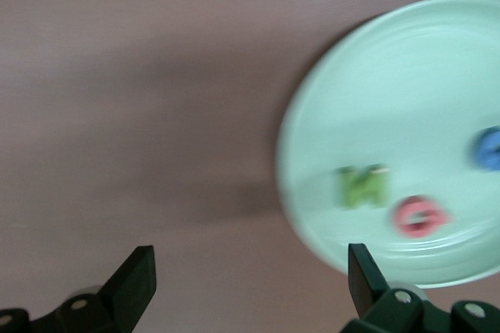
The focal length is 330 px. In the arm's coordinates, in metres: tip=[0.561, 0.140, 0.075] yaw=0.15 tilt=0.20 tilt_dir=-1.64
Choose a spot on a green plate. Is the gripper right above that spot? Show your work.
Green plate: pixel (403, 96)
Spot straight below the gripper: (261, 180)
Error right in the image ≈ 0.095 m
Error up in the image ≈ 0.062 m
Image right, in the arm's axes = (cos(yaw), sin(yaw)) = (cos(0.15), sin(0.15)) = (0.989, 0.149)
Image up, in the arm's axes = (-sin(yaw), cos(yaw)) = (-0.149, 0.989)
Move = error right · image right + error up · image up = 0.095 · (0.989, 0.149) + 0.062 · (-0.149, 0.989) = (0.085, 0.075) m
Target = tip + move = (0.561, 0.140) + (0.085, 0.075) = (0.646, 0.215) m
Distance to move = √(0.085² + 0.075²) = 0.113 m
Lined up (within 0.02 m)? 0.113 ≥ 0.02, so no
